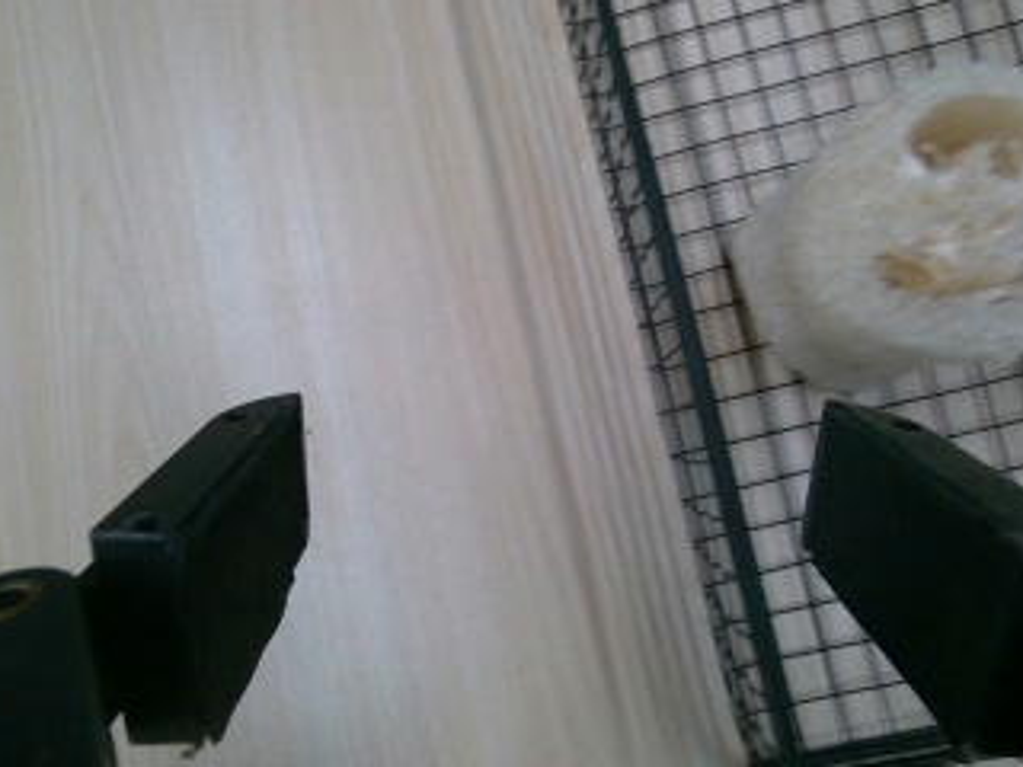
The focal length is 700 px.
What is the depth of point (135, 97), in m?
0.241
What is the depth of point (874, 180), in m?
0.138
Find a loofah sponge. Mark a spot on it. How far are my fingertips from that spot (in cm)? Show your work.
Where the fingertips would meet: pixel (542, 436), depth ~ 11.2 cm
Loofah sponge: pixel (951, 241), depth ~ 13.2 cm
Ahead = object depth - fingertip depth = 13.2 - 11.2 = 2.0 cm
Right of the fingertips ~ 8.0 cm
Down from the fingertips ~ -3.6 cm
Total distance = sqrt(ahead**2 + right**2 + down**2) = sqrt(2.0**2 + 8.0**2 + (-3.6)**2) = 9.0 cm
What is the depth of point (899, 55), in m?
0.215
